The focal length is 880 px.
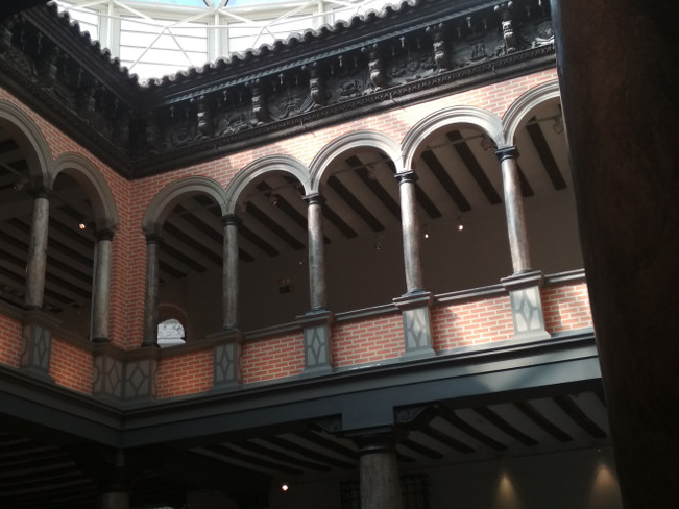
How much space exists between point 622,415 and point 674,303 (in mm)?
232

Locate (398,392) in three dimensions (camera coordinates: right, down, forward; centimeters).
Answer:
(73, 170, 1090)

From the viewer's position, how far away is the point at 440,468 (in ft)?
49.6

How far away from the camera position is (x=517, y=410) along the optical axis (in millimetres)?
12490

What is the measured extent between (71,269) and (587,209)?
1621 centimetres

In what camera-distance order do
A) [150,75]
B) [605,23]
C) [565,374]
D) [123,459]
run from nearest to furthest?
1. [605,23]
2. [565,374]
3. [123,459]
4. [150,75]

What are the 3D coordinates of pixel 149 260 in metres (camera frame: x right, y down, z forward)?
(-2.89, 0.09, 13.30)

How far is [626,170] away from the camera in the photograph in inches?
69.8

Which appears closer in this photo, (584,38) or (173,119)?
(584,38)

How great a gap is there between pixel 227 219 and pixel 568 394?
5.50 metres

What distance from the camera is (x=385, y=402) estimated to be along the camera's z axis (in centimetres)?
1092

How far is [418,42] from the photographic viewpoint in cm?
1235

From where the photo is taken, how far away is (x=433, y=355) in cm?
1084

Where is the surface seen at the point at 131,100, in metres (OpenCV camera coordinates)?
(-3.26, -2.42, 13.77)

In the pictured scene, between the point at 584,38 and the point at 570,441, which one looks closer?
the point at 584,38

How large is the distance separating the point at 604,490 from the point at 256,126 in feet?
25.7

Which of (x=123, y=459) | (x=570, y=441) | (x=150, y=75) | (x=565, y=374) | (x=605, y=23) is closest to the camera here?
(x=605, y=23)

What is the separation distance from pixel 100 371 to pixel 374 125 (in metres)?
5.14

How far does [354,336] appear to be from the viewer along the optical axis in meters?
11.5

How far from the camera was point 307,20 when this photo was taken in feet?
64.1

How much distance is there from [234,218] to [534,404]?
5068 millimetres

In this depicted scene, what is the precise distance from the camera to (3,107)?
11319 millimetres
